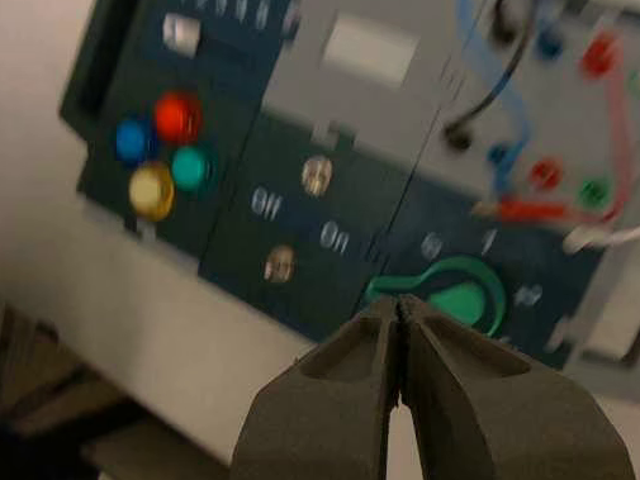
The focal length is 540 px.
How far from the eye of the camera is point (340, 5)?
11.21 inches

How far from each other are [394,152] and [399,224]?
0.122 ft

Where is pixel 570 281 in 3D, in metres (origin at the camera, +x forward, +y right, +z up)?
(0.239, 0.116, -0.019)

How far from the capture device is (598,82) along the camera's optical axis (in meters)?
0.232

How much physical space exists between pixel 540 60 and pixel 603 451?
218mm

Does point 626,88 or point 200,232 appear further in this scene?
point 200,232

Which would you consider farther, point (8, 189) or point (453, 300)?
point (8, 189)

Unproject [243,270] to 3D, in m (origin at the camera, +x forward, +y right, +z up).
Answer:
(0.311, -0.042, -0.017)

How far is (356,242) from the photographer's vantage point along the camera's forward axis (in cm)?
28.2

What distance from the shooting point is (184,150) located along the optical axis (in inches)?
12.53

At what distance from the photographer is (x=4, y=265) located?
521 millimetres

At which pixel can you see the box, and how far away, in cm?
(365, 108), 27.9 cm

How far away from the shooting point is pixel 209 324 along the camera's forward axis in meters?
0.428

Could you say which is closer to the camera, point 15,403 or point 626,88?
point 626,88

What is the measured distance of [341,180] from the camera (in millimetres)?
285

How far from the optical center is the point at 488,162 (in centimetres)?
25.3

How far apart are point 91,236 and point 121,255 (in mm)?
35

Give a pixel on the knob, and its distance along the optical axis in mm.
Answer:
(454, 295), 242 mm

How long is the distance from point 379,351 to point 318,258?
0.191 m
